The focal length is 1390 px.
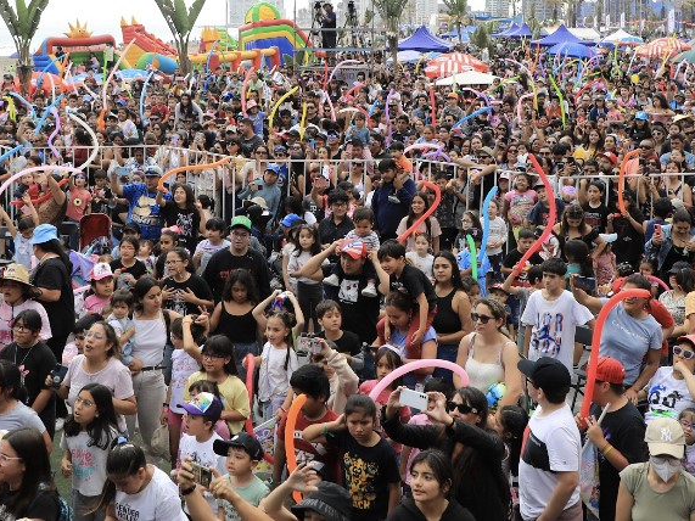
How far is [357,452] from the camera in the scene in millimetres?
5680

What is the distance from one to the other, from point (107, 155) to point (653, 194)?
644 cm

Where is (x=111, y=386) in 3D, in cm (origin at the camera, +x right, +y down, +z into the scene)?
(-120, 64, 706)

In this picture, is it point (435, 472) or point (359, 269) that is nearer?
point (435, 472)

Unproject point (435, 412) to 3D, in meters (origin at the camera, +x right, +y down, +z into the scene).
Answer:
(0.35, 0.60, 5.55)

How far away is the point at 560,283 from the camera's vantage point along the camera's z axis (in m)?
7.97

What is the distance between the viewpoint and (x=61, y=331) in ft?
28.4

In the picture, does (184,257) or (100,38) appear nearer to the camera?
(184,257)

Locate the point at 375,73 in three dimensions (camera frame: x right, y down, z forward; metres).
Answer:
(0.78, -5.25, 39.23)

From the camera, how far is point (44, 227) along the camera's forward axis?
9053 millimetres

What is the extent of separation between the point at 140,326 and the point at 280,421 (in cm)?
186

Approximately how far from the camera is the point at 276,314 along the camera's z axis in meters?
7.33

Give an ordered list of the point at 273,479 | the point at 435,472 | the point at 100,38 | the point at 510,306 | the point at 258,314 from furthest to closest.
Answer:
the point at 100,38 > the point at 510,306 > the point at 258,314 > the point at 273,479 > the point at 435,472

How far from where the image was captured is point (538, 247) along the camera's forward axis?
964cm

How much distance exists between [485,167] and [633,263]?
2.47 m

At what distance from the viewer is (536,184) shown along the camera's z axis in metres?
12.6

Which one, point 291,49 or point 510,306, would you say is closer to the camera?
point 510,306

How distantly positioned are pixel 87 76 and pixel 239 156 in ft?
62.0

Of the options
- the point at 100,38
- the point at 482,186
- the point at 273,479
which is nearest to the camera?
the point at 273,479

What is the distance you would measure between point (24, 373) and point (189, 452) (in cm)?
157

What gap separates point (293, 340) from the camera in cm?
771

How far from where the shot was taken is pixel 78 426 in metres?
6.28

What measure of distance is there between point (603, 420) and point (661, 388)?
64cm
